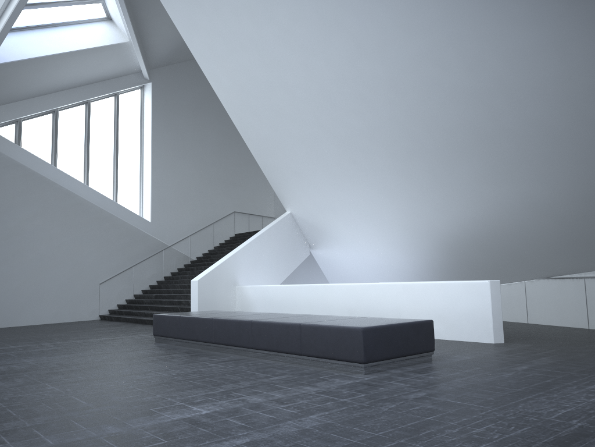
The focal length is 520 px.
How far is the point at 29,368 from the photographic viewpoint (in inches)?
294

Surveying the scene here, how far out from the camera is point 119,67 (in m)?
19.5

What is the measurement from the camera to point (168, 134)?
22022mm

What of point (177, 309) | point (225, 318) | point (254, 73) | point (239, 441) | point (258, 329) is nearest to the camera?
point (239, 441)

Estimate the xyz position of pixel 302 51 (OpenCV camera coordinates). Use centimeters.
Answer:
(11, -376, 1129)

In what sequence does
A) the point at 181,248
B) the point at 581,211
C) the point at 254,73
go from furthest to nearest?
the point at 181,248
the point at 254,73
the point at 581,211

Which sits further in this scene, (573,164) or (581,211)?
(581,211)

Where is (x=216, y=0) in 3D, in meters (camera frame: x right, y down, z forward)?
(-1.85, -5.09, 11.76)

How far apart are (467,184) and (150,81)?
15.0m

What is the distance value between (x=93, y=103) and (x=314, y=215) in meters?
9.65

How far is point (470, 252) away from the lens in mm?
13446

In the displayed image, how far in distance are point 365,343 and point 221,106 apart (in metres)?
20.6

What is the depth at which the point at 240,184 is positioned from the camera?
25.8m

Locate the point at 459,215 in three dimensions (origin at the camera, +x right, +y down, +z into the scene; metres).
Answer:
(3.92, -0.19, 12.43)

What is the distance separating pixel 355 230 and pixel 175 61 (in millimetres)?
11810

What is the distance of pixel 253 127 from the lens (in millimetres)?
15451

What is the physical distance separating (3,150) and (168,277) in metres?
7.62

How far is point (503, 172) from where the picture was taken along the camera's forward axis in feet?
34.0

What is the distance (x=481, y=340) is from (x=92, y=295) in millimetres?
13993

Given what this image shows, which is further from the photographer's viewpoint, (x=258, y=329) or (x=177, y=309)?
(x=177, y=309)

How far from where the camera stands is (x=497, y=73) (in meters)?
8.61

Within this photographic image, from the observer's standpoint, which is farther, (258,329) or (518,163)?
(518,163)

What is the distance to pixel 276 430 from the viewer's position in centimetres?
399
